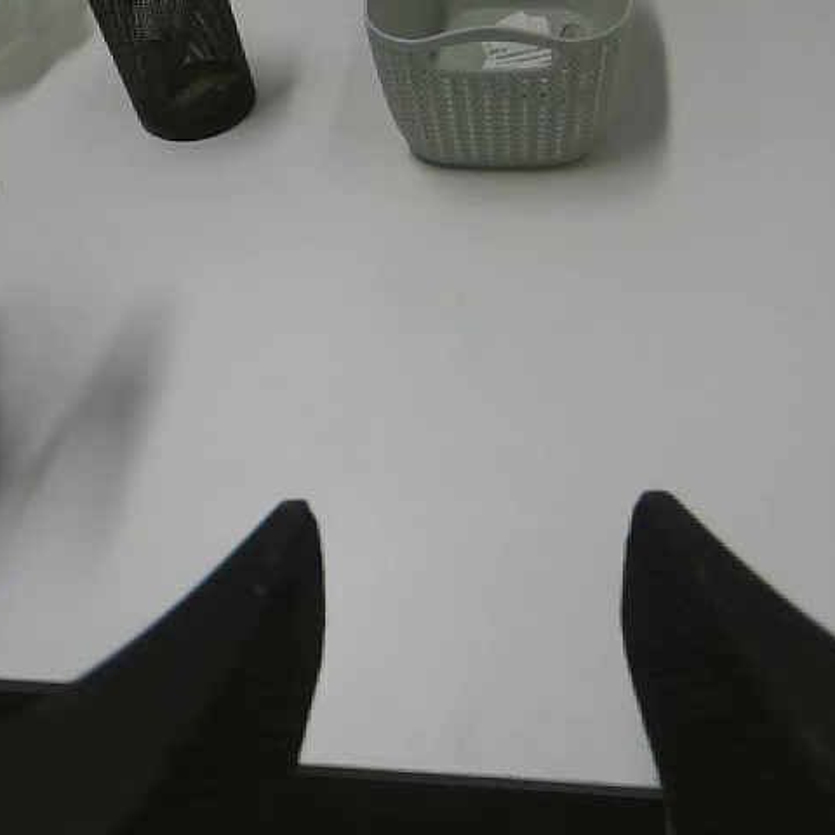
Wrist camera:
Is the basket at [468, 108] beyond where the jaws end up after a 20 cm advance along their pointing direction? Write 1 for yes and 0 for no. 1
Going by the picture from the wrist, should the gripper shift up or shift down to point at the basket at [468, 108]? Tell me briefly. Up in the wrist-cam view.
